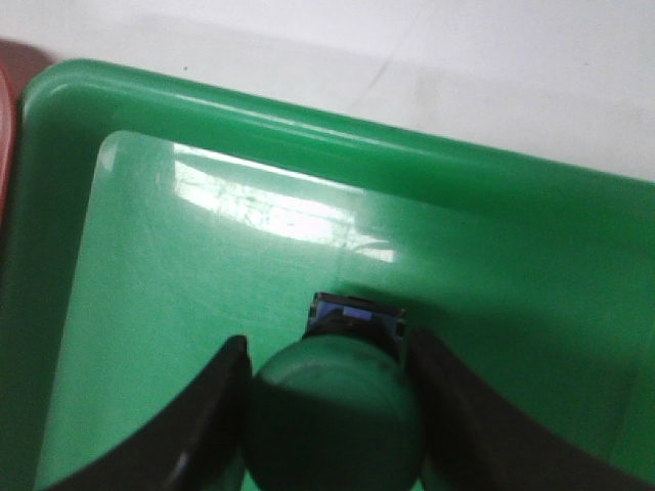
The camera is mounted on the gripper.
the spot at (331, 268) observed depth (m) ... 0.19
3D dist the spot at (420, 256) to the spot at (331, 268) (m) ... 0.03
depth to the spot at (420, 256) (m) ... 0.18
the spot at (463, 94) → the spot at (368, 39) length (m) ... 0.04
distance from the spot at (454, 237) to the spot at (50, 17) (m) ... 0.18
